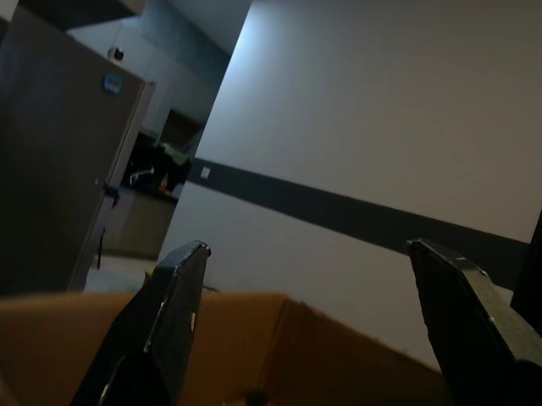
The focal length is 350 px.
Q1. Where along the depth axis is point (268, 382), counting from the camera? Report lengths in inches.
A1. 22.1 in.

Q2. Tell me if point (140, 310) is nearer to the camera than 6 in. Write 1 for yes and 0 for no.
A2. 1

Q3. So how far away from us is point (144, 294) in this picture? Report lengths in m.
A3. 0.074 m.

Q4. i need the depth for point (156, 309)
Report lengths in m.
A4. 0.070 m.

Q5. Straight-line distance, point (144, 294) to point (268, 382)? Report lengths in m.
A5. 0.560 m.

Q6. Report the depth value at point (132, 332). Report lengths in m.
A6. 0.065 m.

